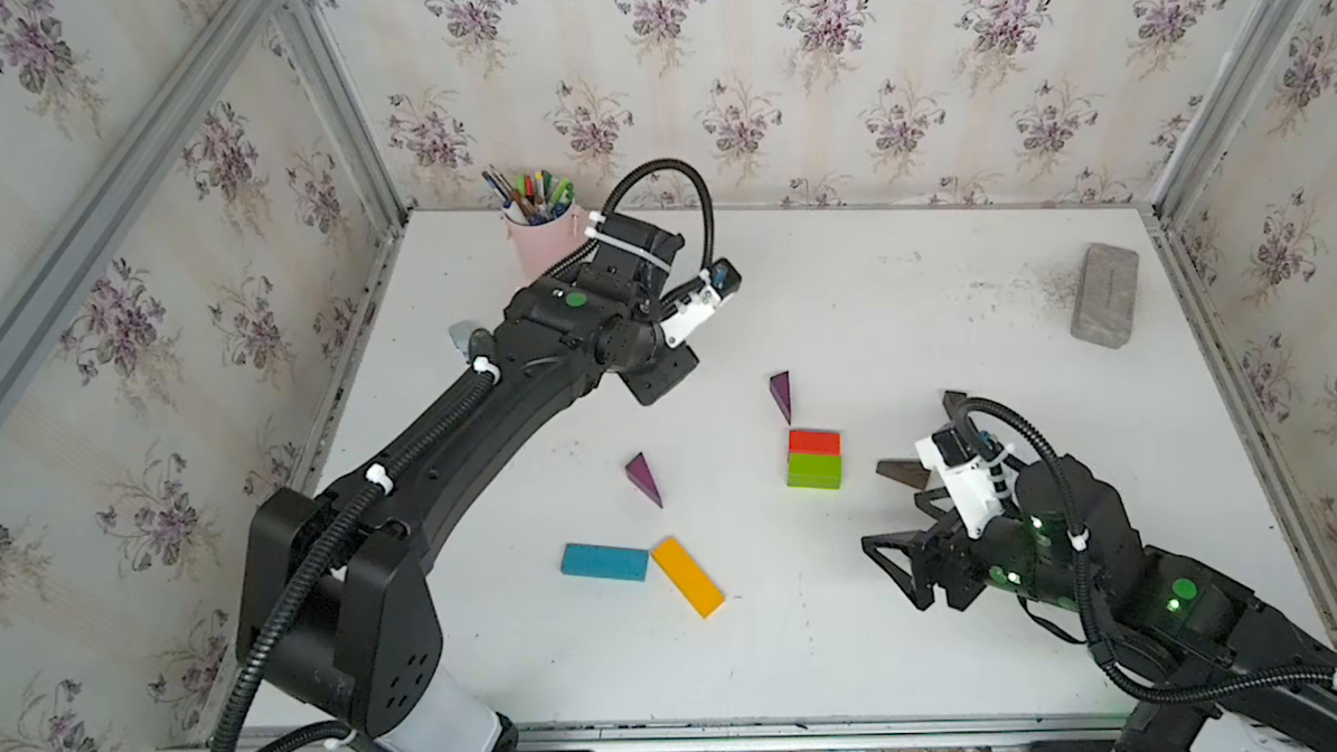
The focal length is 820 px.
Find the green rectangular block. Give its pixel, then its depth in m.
(803, 469), 0.939 m
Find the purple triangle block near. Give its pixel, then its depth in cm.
(638, 469), 93.1 cm
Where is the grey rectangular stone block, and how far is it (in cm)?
(1103, 301), 108.5 cm
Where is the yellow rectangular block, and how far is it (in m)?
(689, 579), 0.880 m
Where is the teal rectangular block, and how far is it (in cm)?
(630, 564), 88.5 cm
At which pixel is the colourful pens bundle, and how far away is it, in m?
(542, 197), 1.091 m
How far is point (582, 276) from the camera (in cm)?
65.4
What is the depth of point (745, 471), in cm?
94.8
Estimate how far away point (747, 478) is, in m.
0.944
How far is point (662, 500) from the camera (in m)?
0.927
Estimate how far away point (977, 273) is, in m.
1.160
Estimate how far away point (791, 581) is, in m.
0.874
